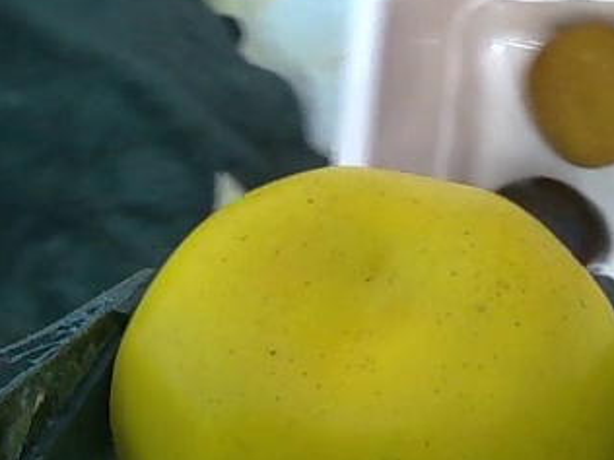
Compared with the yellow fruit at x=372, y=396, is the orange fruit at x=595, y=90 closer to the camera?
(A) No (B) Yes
(A)
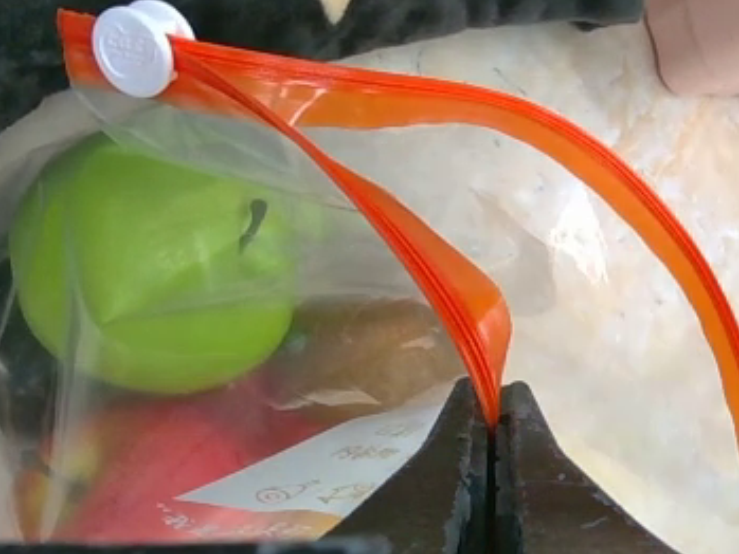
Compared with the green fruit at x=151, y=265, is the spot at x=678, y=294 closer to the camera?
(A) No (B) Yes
(A)
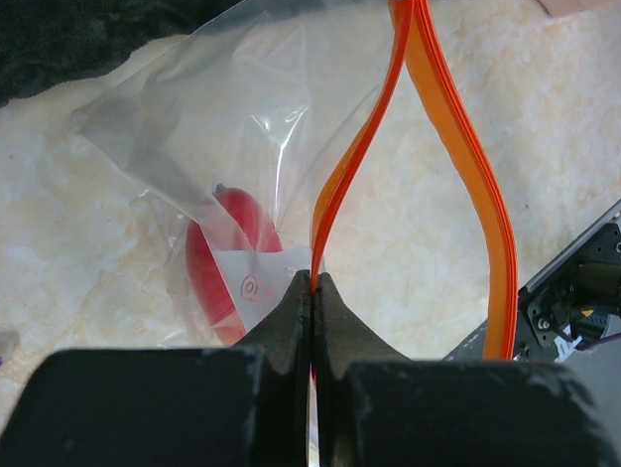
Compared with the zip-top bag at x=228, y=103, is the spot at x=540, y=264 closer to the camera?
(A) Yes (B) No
(B)
